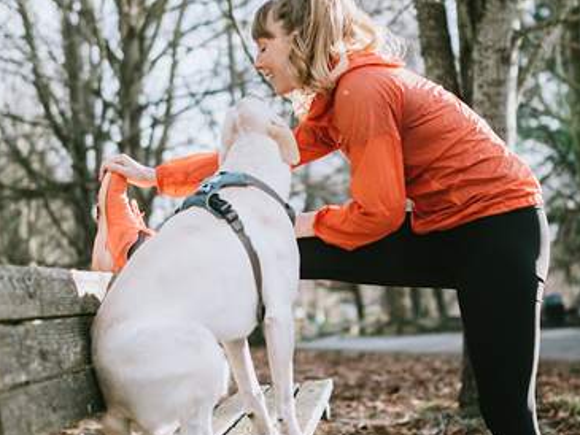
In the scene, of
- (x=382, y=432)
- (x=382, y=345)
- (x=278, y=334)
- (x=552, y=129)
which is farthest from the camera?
(x=382, y=345)

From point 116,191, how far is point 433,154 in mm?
1078

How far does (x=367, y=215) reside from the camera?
250 centimetres

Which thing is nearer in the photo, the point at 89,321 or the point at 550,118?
the point at 89,321

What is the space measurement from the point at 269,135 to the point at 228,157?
15 centimetres

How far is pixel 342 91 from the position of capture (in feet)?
8.30

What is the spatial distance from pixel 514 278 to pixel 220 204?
35.2 inches

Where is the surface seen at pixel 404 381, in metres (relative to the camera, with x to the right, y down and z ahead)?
(1.39, 1.99, 10.00)

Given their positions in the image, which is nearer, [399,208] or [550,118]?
[399,208]

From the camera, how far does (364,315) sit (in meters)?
35.6

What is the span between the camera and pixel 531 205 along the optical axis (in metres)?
2.55

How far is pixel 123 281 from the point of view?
2.33 metres

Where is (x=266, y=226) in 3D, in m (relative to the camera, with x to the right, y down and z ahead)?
(-0.07, 0.03, 2.45)

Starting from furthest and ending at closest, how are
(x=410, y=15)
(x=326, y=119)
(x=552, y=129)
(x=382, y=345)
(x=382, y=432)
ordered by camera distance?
(x=382, y=345), (x=552, y=129), (x=410, y=15), (x=382, y=432), (x=326, y=119)

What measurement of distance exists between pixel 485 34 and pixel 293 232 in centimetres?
396

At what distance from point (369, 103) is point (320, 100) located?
300 millimetres

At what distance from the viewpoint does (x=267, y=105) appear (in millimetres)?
2652

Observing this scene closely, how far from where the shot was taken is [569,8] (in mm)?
9029

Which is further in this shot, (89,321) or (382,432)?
(382,432)

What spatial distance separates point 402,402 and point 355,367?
4.80m

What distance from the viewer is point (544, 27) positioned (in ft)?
21.0

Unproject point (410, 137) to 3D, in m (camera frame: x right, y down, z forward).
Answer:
(0.38, -0.25, 2.60)

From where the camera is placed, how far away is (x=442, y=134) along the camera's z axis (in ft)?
8.46
